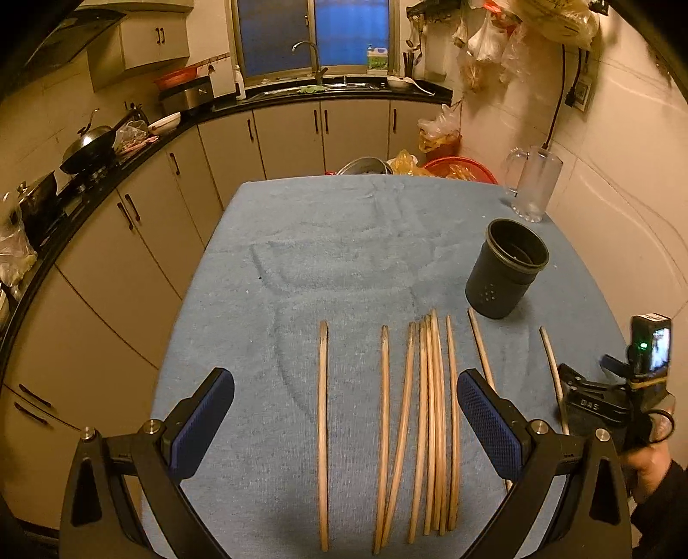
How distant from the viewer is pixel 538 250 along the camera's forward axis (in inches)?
9.80

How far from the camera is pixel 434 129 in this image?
1.020 m

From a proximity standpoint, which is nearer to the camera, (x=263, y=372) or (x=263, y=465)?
(x=263, y=465)

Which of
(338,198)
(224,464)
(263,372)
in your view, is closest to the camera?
(224,464)

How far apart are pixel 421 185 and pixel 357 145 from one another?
102.0cm

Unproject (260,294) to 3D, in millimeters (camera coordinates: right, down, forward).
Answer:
(-105, -1, 324)

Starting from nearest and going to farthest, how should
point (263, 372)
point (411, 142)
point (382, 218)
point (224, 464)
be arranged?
point (224, 464)
point (263, 372)
point (382, 218)
point (411, 142)

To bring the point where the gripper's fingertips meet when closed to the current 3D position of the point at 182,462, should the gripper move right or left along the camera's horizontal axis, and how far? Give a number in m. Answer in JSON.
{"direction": "left", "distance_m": 0.050}

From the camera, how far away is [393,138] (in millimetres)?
1266

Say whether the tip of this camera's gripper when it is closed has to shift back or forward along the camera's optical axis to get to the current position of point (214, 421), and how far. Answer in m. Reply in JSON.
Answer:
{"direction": "back", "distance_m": 0.046}

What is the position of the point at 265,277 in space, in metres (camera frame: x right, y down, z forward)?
(-0.104, -0.023, 0.341)

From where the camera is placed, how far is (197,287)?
33.3cm

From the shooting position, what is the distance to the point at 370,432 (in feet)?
0.722

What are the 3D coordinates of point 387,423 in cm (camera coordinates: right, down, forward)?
(4.1, 11.9, 22.3)

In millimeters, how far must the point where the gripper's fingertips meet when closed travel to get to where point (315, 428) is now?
131

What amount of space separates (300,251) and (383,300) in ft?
0.463

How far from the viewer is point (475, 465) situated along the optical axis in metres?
0.190

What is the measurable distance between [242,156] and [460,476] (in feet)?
5.418

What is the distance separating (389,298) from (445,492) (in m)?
0.227

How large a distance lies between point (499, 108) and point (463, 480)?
1.108 metres

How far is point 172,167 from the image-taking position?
97.4cm

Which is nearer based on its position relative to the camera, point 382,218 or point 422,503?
point 422,503

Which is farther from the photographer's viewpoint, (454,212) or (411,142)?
(411,142)

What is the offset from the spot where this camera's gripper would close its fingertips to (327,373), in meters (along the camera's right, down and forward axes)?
(-0.016, 0.044, 0.128)

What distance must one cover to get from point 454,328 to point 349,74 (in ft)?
6.216

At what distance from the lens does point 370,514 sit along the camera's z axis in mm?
170

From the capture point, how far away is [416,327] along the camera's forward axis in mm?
290
